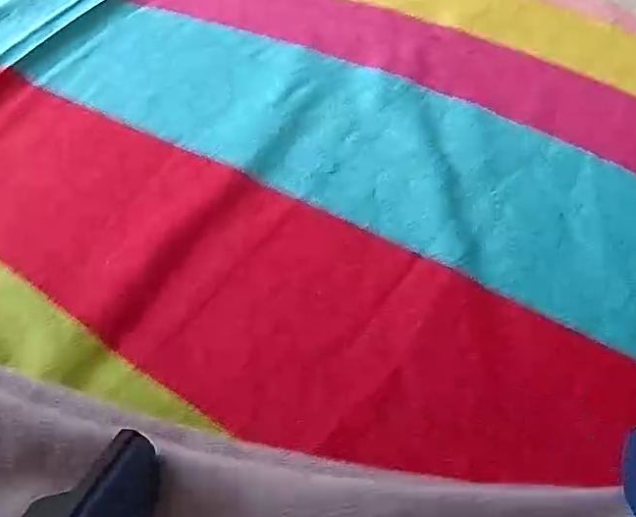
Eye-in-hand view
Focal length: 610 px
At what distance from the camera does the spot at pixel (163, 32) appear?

237 millimetres

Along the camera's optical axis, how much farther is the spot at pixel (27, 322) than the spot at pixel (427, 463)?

32 millimetres

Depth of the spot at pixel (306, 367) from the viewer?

140 millimetres

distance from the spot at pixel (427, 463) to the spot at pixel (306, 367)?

36 millimetres

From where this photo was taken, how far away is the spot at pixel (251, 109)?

198 millimetres

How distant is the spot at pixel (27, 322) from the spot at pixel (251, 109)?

99 millimetres

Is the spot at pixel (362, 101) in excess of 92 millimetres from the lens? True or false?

True

